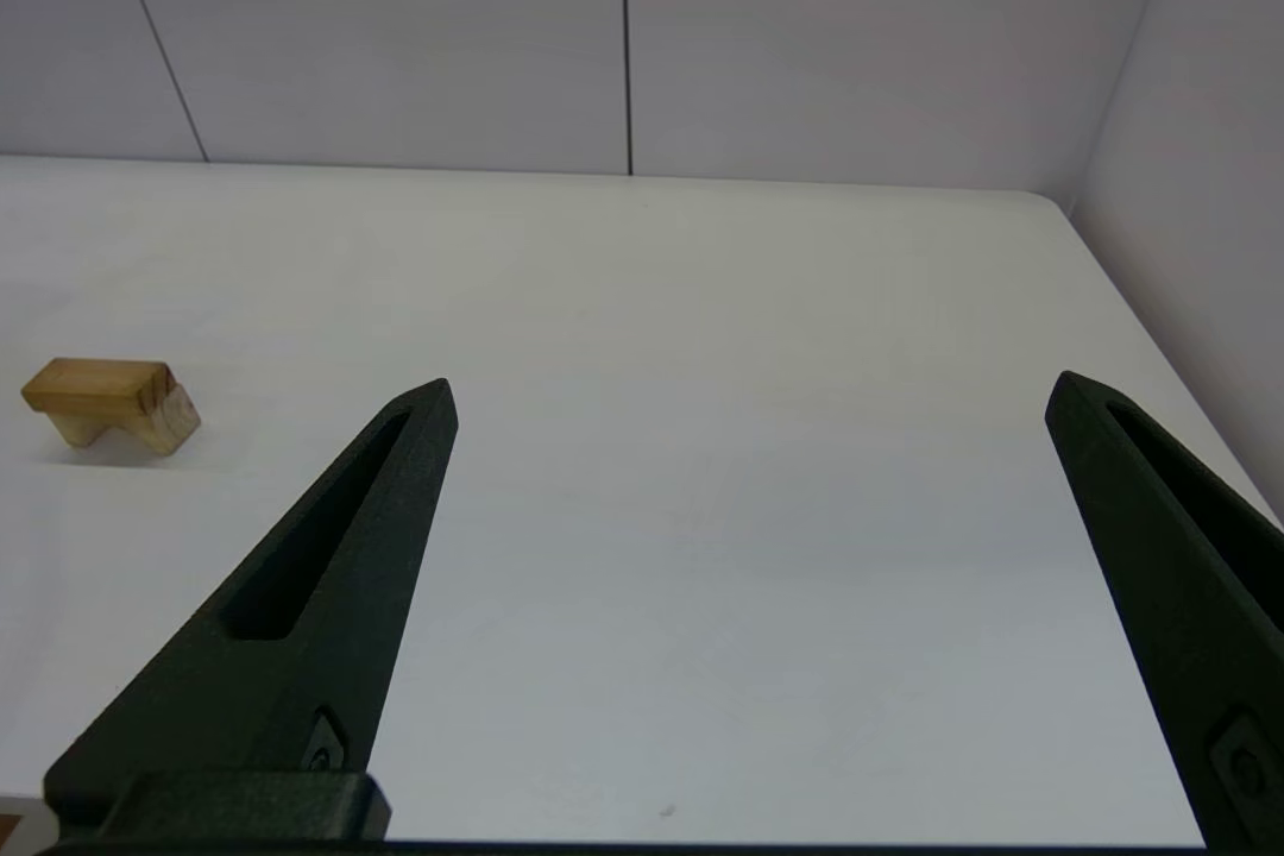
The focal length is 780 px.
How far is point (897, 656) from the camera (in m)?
0.320
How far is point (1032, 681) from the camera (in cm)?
31.1
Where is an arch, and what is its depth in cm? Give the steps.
Pixel: (113, 402)
Opposite edges: (24, 400), (197, 411)
Size in pixels = √((197 − 24)² + (411 − 400)²) = 173 px
True size ≈ 8.4 cm
Distance = focal length × true size / size in pixels = 780 × 8.4 / 173 = 37.9 cm
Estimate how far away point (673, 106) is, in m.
0.616
